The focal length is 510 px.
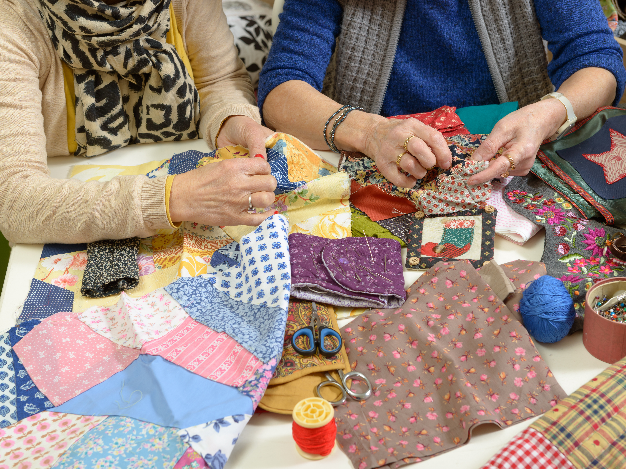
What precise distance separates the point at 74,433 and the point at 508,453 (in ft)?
1.79

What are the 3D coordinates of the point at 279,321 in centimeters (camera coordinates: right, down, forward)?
(-5, 13, 76)

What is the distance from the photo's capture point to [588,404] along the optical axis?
2.07 ft

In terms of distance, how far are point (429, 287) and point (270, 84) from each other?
76cm

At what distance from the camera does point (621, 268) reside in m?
0.90

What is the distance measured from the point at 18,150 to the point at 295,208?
0.57 metres

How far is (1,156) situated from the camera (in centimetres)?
104

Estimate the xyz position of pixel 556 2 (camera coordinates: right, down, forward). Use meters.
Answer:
(0.60, -0.57, 1.26)

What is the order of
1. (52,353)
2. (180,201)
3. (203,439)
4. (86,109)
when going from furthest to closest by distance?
(86,109)
(180,201)
(52,353)
(203,439)

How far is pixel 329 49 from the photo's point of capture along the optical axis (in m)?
1.38

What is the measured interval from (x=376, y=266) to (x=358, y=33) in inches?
28.3

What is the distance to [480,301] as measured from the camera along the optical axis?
0.83 metres

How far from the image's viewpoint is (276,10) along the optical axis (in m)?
1.50

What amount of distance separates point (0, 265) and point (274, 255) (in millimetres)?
1761

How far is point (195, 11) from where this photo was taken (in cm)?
133

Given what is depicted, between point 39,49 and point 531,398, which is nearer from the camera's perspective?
point 531,398

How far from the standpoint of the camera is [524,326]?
0.81 meters

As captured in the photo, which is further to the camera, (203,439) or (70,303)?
(70,303)

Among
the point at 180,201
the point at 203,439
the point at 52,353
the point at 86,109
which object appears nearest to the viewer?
the point at 203,439

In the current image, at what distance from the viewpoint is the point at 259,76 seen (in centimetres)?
152

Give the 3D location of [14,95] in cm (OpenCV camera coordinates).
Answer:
(-61, -29, 106)

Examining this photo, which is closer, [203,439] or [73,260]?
[203,439]

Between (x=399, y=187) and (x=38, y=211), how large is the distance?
28.8 inches
